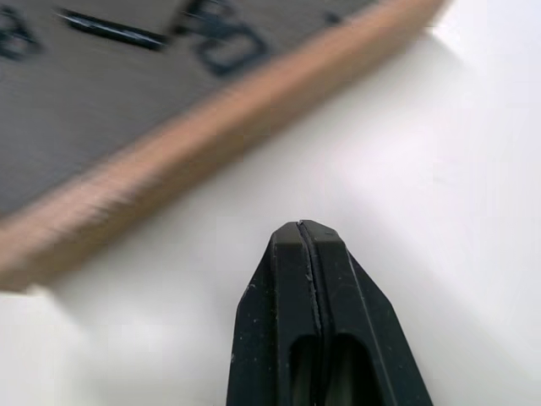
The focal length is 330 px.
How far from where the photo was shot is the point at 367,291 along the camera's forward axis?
0.066 metres

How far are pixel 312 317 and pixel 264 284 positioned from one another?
1.4 cm

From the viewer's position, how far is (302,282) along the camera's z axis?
6.5cm

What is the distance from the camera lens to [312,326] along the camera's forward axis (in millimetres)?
58

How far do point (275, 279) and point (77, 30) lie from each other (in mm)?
108

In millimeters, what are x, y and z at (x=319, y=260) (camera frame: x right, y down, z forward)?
(11, 12, 70)

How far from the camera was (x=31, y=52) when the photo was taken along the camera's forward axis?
0.108 meters

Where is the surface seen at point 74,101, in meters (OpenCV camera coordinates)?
(-0.056, -0.030, 0.097)

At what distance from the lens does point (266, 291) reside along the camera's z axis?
6.8 cm

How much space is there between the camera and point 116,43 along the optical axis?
0.112 meters

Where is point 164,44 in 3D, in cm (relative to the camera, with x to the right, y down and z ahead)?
(-3.5, -5.4, 11.3)

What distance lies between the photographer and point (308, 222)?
89 millimetres

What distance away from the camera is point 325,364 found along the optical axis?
0.197ft

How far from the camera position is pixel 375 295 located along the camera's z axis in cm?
6.6
